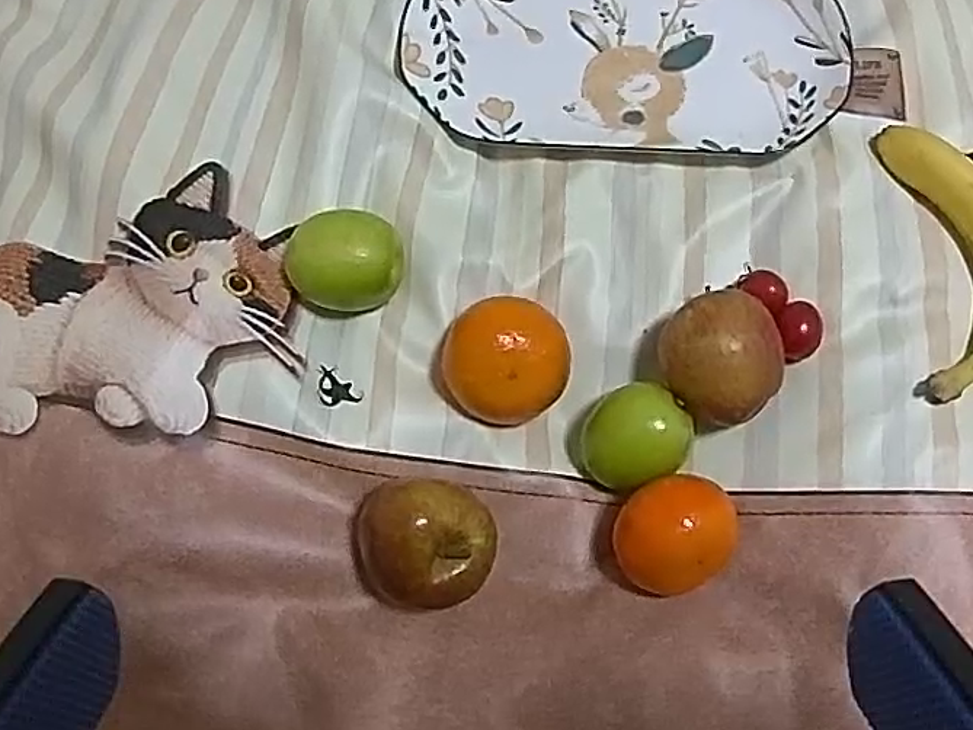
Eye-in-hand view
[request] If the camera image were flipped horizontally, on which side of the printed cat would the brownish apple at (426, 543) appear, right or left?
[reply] left
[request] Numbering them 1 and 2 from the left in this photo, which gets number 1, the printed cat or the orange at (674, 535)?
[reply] the printed cat
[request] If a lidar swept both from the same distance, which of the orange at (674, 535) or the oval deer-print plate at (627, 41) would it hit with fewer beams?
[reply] the orange
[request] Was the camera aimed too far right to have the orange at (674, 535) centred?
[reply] no
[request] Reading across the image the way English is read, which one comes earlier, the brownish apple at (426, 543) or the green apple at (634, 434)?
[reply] the brownish apple
